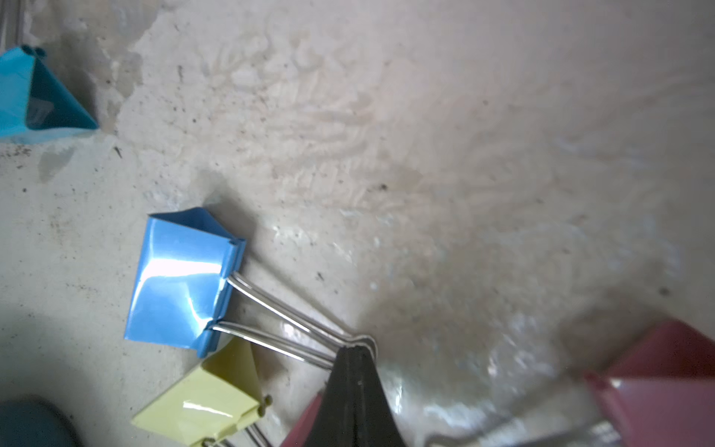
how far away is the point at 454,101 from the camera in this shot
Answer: 84 mm
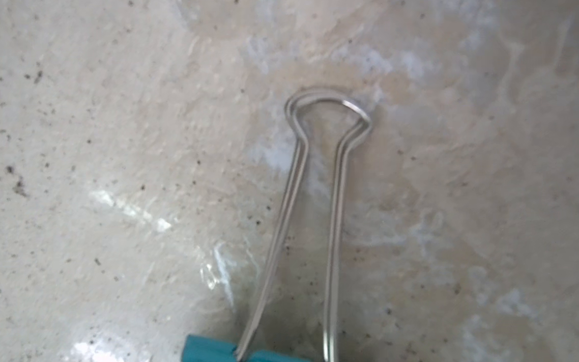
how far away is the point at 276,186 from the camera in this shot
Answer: 98 mm
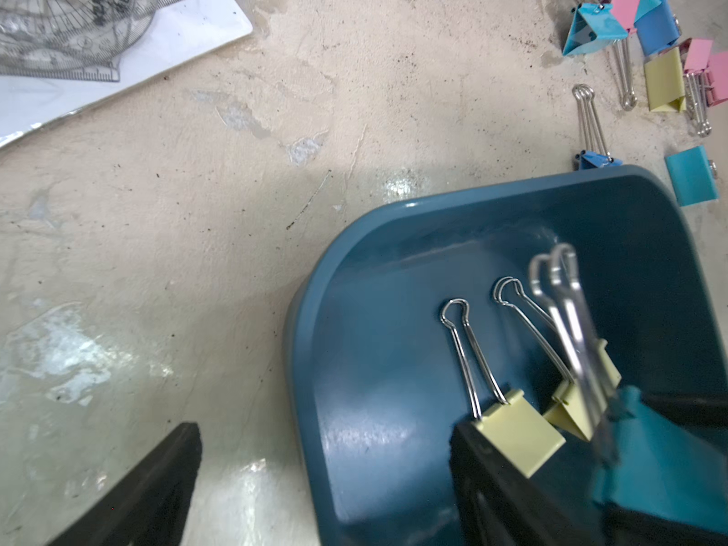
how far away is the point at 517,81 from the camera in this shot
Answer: 236 mm
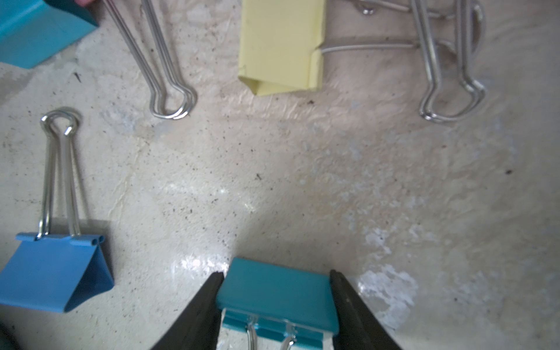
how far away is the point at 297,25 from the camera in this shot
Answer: 76 mm
